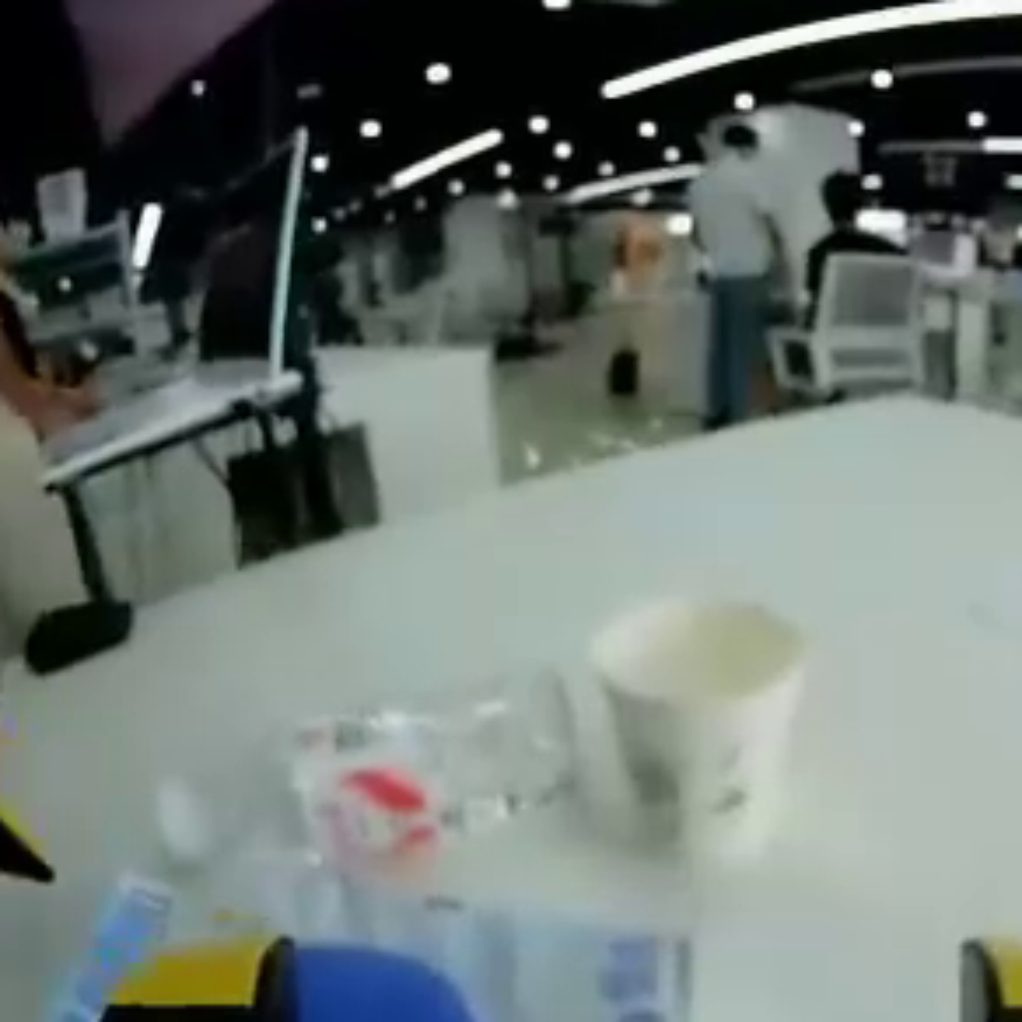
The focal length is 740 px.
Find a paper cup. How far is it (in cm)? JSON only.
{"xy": [719, 736], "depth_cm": 23.2}
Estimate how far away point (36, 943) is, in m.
0.219
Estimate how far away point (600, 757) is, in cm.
32.6
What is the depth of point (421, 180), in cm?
447.0
